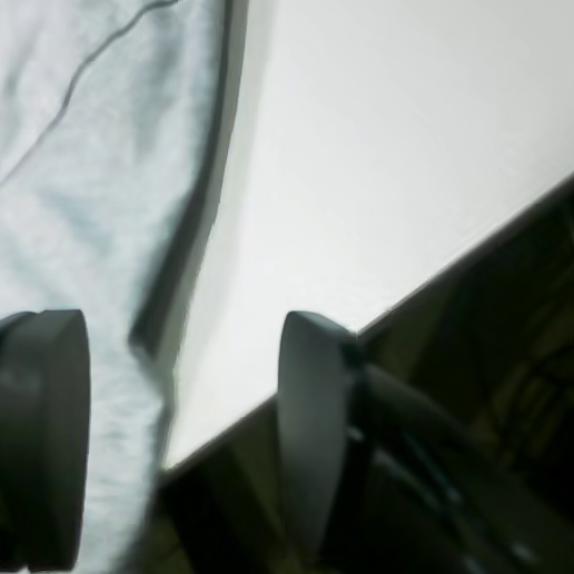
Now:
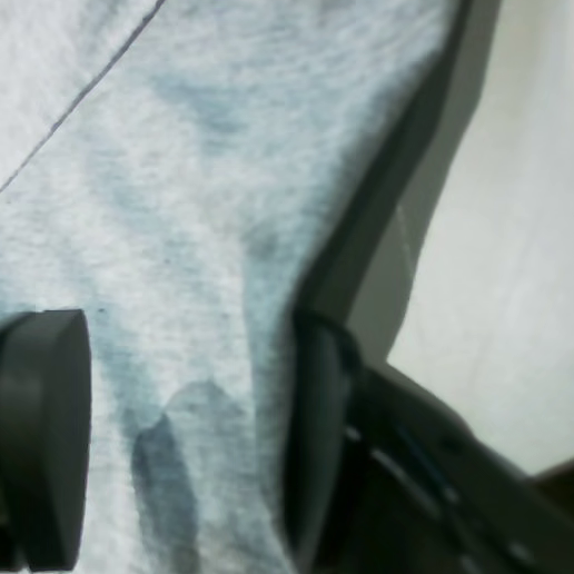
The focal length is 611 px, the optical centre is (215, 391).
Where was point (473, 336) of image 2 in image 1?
[248, 338]
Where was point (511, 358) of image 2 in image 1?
[267, 348]
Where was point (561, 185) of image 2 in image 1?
[286, 255]
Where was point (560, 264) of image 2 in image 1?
[287, 296]
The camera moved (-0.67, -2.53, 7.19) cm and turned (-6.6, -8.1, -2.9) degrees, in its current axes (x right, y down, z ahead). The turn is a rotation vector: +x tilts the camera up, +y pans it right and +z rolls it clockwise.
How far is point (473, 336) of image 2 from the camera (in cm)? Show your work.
Same point in image 1: (248, 338)
Lens distortion: small
Without the rotation = (248, 338) rotated by (6.6, 8.1, 2.9) degrees = (342, 268)
Disparity in x = 342 − 473 = -131 px
Pixels from centre = 342 − 215 = 127 px
Depth = (focal length × move right − pixels from centre × move ahead) ÷ disparity = (611 × (-0.67) − 127 × 7.19) ÷ (-131) = (-409.37 − 913.13) ÷ (-131) = -1322.5 ÷ (-131) = 10.1 cm
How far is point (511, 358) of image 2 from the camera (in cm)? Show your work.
Same point in image 1: (267, 348)
Lens distortion: small
Without the rotation = (267, 348) rotated by (6.6, 8.1, 2.9) degrees = (361, 280)
Disparity in x = 361 − 511 = -150 px
Pixels from centre = 361 − 215 = 146 px
Depth = (focal length × move right − pixels from centre × move ahead) ÷ disparity = (611 × (-0.67) − 146 × 7.19) ÷ (-150) = (-409.37 − 1049.74) ÷ (-150) = -1459.11 ÷ (-150) = 9.7 cm
